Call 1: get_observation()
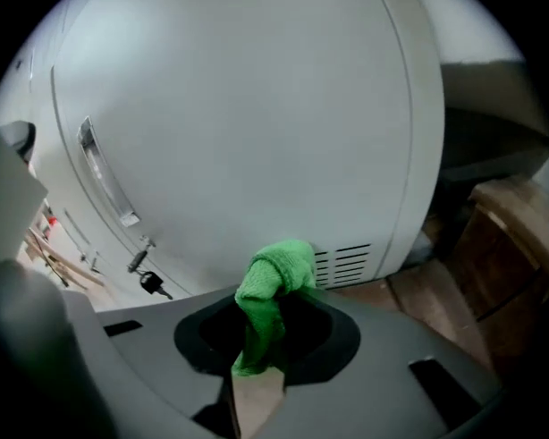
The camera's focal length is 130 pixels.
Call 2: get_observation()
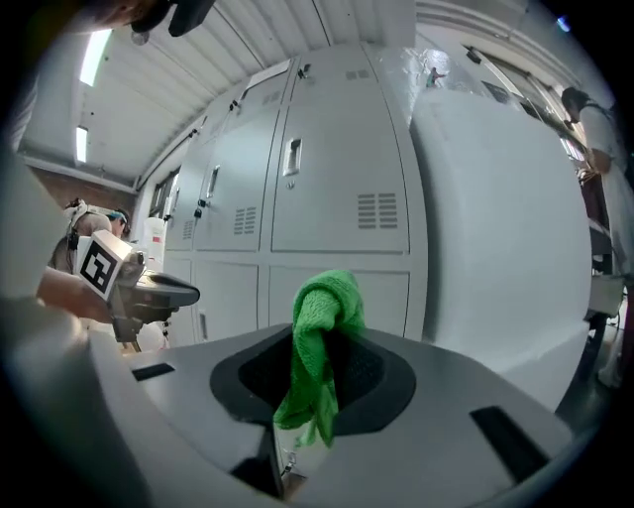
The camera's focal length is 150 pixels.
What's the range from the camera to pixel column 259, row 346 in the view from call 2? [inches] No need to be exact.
3 inches.
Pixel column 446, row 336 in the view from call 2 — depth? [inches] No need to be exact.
6 inches.
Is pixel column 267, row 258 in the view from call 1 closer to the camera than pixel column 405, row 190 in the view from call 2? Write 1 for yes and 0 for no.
1
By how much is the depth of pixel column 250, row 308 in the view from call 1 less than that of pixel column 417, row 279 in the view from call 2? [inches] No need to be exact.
6 inches.
